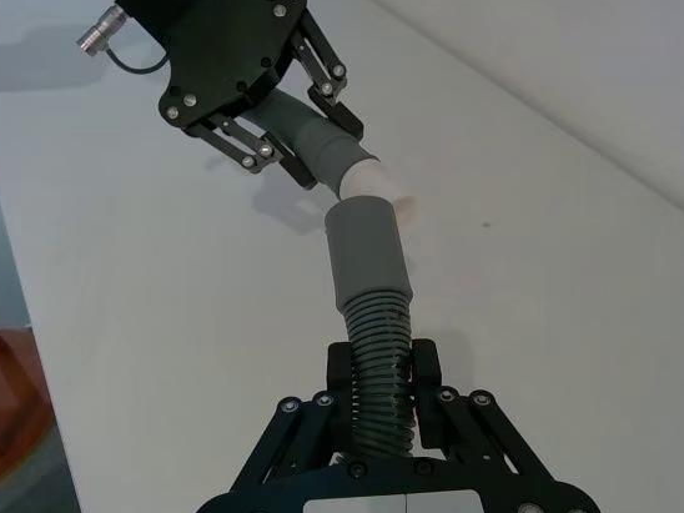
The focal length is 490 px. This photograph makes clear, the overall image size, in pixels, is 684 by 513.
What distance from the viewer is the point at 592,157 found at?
44.6cm

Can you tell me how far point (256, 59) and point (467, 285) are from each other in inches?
8.96

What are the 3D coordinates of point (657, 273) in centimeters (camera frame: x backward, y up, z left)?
(-37.5, -1.4, -24.9)

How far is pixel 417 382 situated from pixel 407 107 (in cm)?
38.6

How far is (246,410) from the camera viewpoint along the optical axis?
32.5cm

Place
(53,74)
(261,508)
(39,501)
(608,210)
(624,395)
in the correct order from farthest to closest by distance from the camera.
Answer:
(39,501) > (53,74) > (608,210) > (624,395) > (261,508)

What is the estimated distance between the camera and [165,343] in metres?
0.356

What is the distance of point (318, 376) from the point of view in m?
0.336

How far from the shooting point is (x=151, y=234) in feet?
1.351

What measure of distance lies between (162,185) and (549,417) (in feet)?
1.189

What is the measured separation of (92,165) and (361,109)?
0.847 ft

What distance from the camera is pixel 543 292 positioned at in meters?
0.369

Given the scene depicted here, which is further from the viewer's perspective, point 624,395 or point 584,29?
point 584,29

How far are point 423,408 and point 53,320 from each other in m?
0.325

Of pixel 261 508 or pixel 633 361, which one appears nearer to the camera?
pixel 261 508

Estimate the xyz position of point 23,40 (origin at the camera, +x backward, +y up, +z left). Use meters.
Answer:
(-0.570, 0.247, 0.364)

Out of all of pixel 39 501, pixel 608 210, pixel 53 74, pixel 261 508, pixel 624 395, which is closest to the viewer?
pixel 261 508

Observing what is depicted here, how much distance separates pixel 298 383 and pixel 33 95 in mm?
427

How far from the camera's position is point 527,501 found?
101mm

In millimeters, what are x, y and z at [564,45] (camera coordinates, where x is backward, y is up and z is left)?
(-454, 201, -212)

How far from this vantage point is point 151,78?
0.523 m

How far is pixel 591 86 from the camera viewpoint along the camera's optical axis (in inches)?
17.84

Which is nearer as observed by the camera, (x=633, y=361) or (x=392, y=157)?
(x=633, y=361)
